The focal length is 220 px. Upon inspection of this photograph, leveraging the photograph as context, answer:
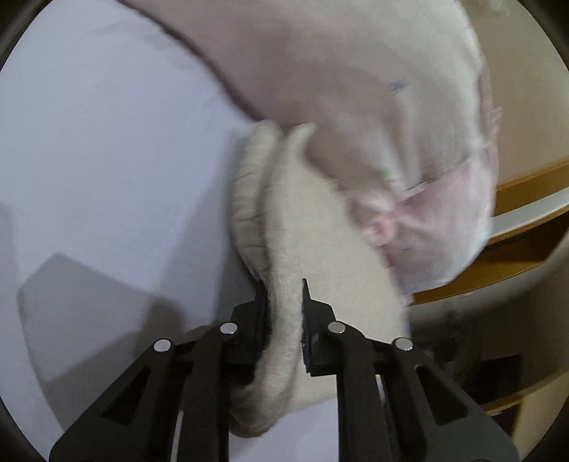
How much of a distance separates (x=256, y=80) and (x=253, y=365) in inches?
7.19

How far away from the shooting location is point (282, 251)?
0.10 meters

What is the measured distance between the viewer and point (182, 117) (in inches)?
4.32

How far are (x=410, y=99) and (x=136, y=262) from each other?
230mm

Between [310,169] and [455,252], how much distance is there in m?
0.43

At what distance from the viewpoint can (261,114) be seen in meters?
0.17

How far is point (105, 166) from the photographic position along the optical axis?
6.9cm

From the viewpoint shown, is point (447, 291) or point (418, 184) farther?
point (447, 291)

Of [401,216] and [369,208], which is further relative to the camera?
[401,216]

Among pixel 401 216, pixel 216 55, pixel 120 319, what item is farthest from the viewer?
pixel 401 216

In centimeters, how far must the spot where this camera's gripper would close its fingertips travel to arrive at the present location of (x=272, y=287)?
3.7

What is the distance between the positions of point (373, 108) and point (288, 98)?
0.07 meters

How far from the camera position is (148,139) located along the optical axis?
8.9cm

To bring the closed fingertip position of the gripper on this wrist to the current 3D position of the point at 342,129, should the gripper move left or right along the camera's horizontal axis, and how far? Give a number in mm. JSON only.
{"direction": "right", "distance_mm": 50}

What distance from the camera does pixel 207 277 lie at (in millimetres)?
100

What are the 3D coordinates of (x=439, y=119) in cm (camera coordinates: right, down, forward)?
(16.9, -12.2, 16.8)

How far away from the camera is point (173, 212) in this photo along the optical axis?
0.307 ft

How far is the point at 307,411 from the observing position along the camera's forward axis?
0.416 feet

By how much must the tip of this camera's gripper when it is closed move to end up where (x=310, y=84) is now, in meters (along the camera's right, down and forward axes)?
(0.022, -0.147, 0.007)

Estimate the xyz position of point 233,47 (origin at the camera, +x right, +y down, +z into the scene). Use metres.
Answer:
(-0.037, -0.140, 0.118)

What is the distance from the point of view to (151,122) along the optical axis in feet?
0.30

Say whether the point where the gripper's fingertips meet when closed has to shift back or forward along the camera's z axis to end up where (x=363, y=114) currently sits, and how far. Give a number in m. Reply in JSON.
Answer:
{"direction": "forward", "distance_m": 0.023}

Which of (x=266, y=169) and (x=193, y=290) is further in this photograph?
(x=266, y=169)

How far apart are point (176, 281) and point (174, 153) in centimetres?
6.6

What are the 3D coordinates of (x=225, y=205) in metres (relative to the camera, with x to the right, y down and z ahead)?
(-0.032, -0.016, 0.122)

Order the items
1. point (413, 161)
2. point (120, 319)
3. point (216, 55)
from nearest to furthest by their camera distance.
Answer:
point (120, 319) → point (216, 55) → point (413, 161)

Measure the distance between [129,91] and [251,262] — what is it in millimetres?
121
